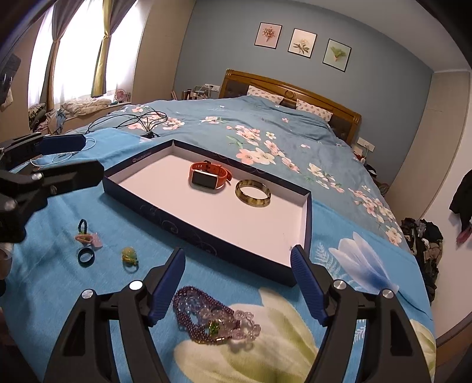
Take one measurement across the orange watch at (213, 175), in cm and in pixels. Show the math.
Actual size ≈ 6.7 cm
Endpoints: (190, 168), (228, 181)
Size in pixels = √((228 - 190)² + (181 - 168)²) = 40 px
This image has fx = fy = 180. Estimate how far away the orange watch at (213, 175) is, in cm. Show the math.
Distance = focal length × actual size / size in pixels = 180 × 6.7 / 40 = 30.1 cm
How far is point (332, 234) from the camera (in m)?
0.272
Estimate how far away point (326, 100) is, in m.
1.690
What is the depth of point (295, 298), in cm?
17.2
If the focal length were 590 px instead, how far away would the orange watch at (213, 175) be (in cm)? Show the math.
Distance = focal length × actual size / size in pixels = 590 × 6.7 / 40 = 98.8 cm
